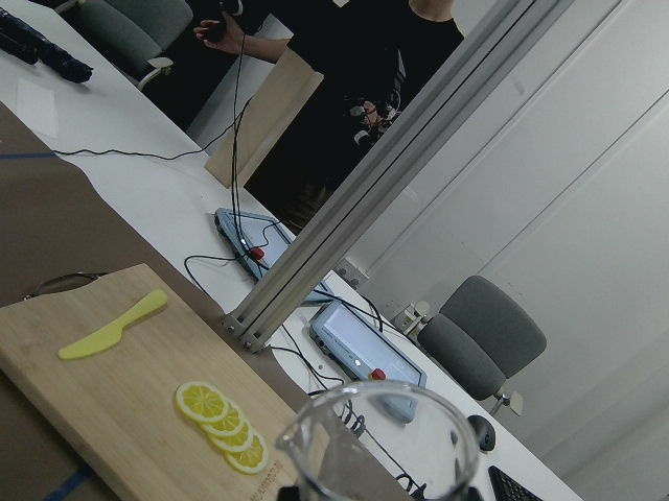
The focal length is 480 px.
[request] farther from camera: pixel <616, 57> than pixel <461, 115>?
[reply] Yes.
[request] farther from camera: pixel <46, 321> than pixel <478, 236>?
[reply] No.
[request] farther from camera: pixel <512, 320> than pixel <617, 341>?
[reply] No.
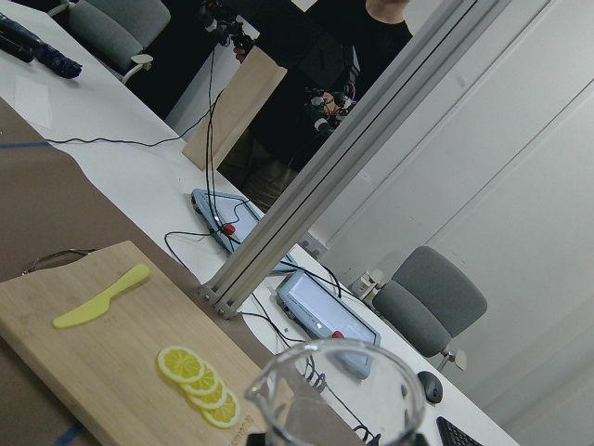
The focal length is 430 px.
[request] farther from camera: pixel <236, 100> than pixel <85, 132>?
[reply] Yes.
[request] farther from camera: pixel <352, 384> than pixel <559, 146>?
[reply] No.
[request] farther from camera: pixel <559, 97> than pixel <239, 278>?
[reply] Yes.
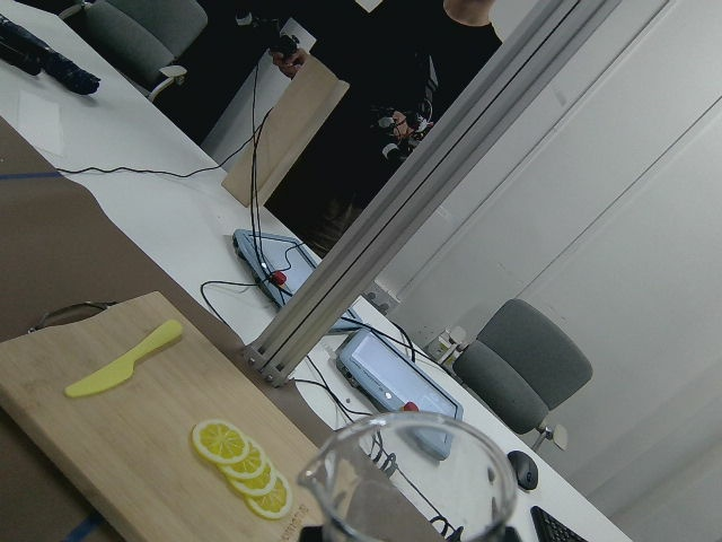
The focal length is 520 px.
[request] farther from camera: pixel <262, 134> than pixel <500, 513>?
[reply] Yes.
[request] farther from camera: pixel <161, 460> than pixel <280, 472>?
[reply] No.
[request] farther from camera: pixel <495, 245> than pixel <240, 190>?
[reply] Yes.
